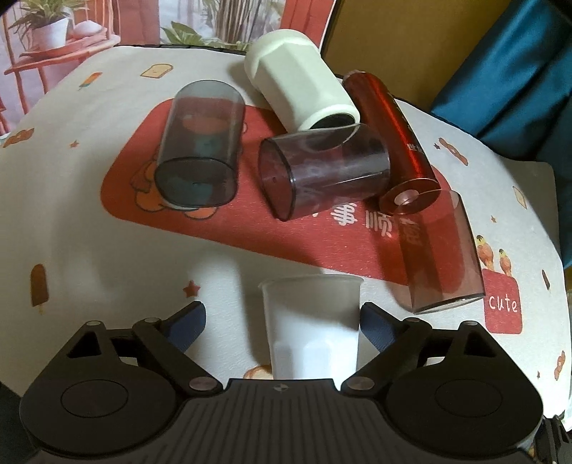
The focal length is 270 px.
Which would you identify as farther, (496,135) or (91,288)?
(496,135)

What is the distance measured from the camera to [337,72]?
0.501 meters

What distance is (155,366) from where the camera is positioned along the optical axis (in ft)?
0.226

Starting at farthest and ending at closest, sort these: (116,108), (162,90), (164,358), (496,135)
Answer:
(496,135)
(162,90)
(116,108)
(164,358)

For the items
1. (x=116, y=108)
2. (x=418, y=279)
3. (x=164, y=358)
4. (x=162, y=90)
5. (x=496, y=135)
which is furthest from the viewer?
(x=496, y=135)

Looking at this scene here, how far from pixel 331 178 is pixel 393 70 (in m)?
0.409

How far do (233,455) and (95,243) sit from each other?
0.648 ft

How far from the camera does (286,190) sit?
0.176m

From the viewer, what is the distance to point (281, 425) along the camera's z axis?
0.152 ft

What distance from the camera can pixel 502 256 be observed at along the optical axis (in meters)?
0.258

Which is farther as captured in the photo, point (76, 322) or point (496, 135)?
point (496, 135)

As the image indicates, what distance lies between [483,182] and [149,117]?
0.460 meters

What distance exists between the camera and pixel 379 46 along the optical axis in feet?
1.290

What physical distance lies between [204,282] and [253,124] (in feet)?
0.563

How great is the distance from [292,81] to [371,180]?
4.58 inches

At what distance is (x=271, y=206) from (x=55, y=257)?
0.189 metres

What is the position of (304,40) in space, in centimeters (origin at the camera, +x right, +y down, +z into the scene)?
(2.2, -21.4, 22.4)

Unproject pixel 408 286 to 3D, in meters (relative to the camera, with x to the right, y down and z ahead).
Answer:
(0.108, 0.039, 0.211)

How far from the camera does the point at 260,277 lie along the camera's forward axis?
0.623 ft

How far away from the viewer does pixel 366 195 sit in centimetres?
20.6

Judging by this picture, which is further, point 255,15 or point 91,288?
point 255,15

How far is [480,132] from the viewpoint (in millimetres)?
384

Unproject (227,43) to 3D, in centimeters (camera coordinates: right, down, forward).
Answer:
(-12.6, -44.8, 47.1)
